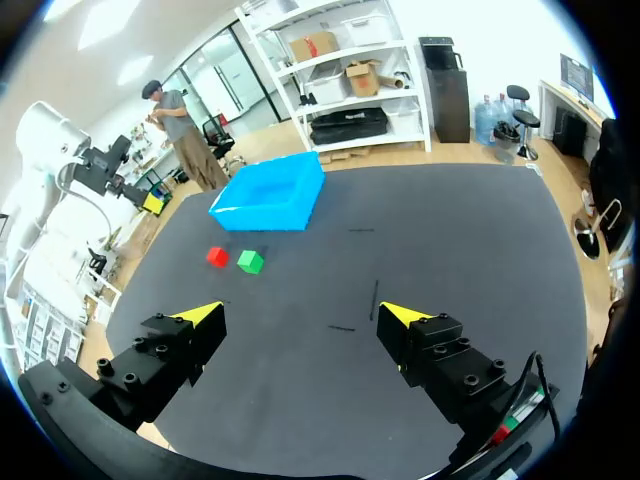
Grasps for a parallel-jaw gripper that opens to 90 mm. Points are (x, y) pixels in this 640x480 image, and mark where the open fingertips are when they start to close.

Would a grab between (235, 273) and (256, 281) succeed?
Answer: No

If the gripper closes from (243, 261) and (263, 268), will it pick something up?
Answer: Yes

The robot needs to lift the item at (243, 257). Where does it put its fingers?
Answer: [[243, 283], [265, 247]]

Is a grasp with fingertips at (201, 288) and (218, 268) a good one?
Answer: No

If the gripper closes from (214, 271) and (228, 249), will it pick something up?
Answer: Yes

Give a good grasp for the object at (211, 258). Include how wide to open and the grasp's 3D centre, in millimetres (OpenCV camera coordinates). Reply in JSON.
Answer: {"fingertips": [[211, 269], [228, 249]], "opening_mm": 57, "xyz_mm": [-190, 56, 423]}

